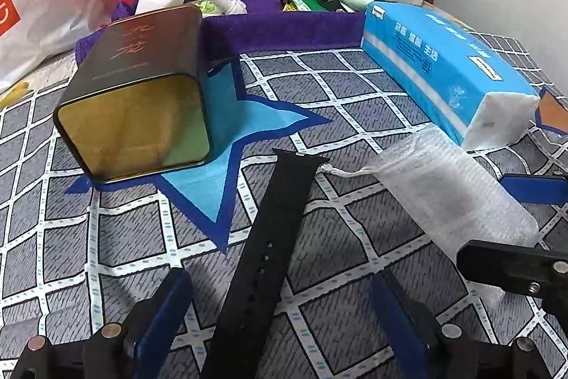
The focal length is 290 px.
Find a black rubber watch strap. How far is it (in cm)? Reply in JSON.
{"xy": [261, 270], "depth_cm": 12.0}
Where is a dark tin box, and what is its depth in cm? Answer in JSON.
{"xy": [142, 95], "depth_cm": 11.3}
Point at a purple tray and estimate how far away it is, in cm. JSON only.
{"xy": [287, 29], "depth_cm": 22.5}
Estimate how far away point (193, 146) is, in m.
0.149
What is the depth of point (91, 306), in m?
0.097
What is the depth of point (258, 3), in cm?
32.4
